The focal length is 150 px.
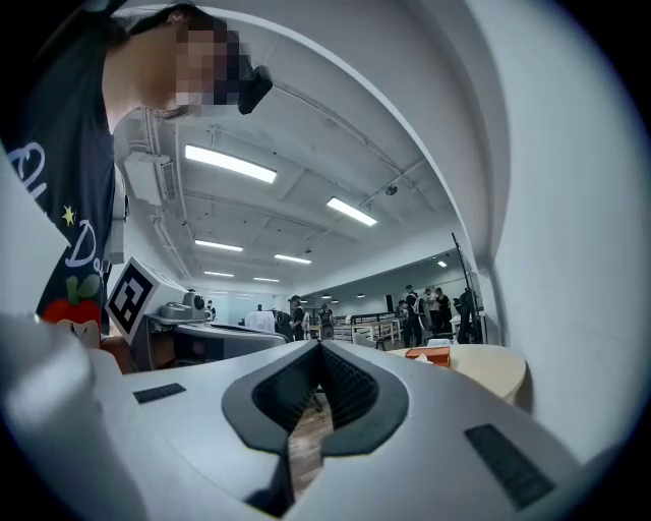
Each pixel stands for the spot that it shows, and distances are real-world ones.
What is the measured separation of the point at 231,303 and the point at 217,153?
4.989 meters

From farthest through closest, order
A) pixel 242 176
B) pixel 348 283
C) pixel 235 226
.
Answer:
pixel 348 283, pixel 235 226, pixel 242 176

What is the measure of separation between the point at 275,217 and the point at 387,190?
8.157 ft

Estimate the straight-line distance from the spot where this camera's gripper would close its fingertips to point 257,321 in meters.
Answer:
1.926

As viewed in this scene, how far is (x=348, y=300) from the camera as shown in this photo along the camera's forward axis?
19.560 ft

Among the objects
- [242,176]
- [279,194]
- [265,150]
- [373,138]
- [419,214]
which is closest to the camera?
[373,138]

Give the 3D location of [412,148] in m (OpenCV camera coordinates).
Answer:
(1.284, -1.634, 1.682)

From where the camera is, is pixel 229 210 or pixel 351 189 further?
pixel 229 210

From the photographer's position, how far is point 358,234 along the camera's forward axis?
4574 mm

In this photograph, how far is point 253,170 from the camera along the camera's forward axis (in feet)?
5.571

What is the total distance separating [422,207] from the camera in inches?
123.39

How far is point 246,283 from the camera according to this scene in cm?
545.4

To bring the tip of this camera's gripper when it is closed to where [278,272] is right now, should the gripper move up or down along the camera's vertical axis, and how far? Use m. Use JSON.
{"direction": "down", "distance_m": 0.296}

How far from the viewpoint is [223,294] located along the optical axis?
198.31 inches

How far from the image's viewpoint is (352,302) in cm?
589.7

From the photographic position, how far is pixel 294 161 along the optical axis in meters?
2.198

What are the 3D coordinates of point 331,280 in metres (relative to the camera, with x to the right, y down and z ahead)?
(0.356, 0.653, 5.835)

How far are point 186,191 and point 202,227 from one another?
1.643 m

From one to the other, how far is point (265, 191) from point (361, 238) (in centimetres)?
320.8

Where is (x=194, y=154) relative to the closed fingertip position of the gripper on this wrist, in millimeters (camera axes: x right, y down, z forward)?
(-1506, -1357, 1171)

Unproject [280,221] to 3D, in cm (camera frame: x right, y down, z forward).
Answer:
(-112.5, -114.0, 399.8)

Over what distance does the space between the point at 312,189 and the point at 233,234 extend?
3052mm

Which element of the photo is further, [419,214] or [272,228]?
[272,228]

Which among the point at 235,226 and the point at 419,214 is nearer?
the point at 419,214

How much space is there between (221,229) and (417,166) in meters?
4.980

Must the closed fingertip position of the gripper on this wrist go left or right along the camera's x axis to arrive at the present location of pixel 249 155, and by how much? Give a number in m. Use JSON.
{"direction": "left", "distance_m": 1.122}

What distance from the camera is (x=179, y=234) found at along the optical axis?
12.054ft
